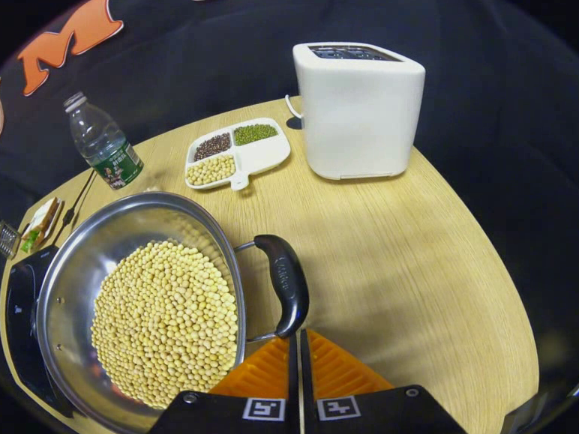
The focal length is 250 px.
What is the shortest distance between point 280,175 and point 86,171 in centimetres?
59.4

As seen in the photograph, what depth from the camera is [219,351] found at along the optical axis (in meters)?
0.17

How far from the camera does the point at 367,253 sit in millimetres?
217

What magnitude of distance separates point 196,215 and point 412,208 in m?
0.22

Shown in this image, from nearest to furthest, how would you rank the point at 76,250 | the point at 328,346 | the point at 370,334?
the point at 328,346
the point at 370,334
the point at 76,250

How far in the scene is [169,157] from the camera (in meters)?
0.41

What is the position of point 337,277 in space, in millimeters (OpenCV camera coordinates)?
(42, 59, 206)

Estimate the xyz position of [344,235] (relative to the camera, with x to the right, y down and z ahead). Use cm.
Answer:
(5.4, 1.9, 23.5)

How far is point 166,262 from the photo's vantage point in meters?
0.23

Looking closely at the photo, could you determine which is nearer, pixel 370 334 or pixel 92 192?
pixel 370 334

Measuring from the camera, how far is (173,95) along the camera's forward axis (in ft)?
1.62

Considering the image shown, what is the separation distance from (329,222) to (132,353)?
255 millimetres

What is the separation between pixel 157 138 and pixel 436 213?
1.887ft

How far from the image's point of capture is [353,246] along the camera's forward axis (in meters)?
0.23

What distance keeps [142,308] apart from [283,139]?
1.013 feet

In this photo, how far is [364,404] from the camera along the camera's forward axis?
5.5 cm

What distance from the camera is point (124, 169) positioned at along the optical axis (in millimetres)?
261

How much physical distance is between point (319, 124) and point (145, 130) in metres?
0.54

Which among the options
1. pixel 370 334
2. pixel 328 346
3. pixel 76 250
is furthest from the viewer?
pixel 76 250

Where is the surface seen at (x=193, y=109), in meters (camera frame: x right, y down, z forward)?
(-0.237, -0.318, 0.540)

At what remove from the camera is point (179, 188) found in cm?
34.2

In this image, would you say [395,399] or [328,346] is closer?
[395,399]

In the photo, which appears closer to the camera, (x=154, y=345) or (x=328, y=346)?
(x=328, y=346)
